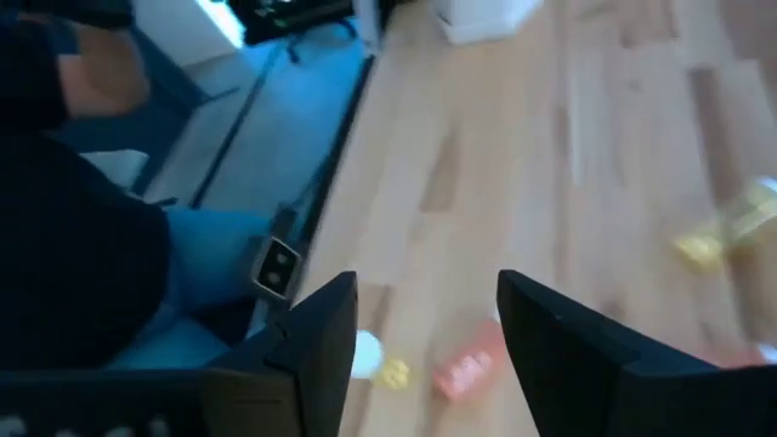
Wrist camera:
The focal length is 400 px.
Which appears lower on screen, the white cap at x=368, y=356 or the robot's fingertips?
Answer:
The white cap at x=368, y=356
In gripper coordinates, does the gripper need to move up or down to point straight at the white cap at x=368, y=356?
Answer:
Down
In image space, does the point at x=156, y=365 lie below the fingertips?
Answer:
Yes
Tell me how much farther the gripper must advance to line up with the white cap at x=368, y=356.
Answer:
Around 3.7 inches
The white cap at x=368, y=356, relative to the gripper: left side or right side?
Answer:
Left
